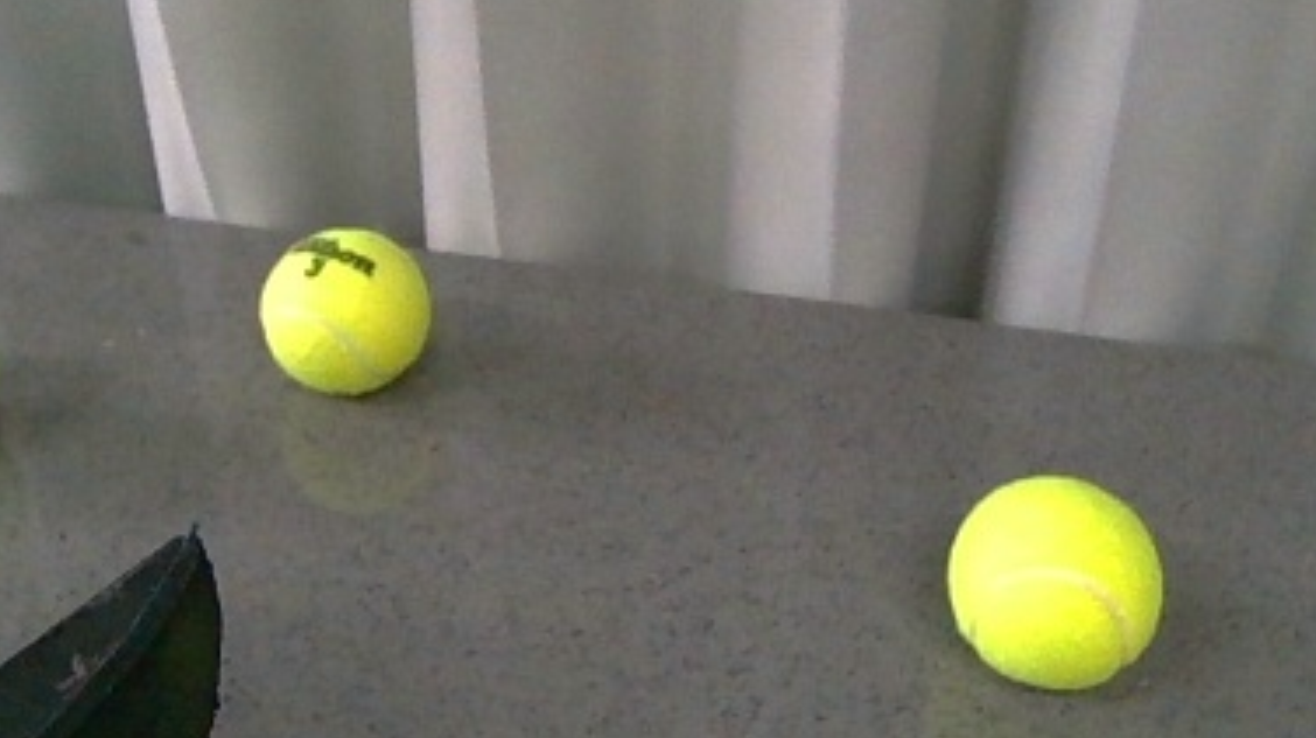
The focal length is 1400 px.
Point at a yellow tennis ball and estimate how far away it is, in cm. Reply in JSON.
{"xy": [1055, 568], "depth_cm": 42.9}
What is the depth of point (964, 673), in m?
0.465
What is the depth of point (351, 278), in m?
0.563
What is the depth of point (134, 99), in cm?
70.3
